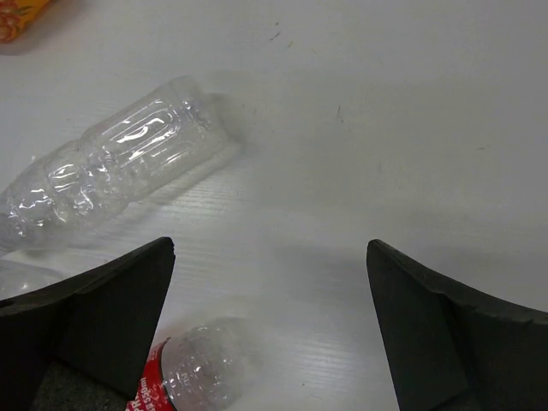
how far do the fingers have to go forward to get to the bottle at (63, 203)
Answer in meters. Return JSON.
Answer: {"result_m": 0.094}
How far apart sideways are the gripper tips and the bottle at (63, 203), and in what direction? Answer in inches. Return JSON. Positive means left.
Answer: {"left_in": 6.9}
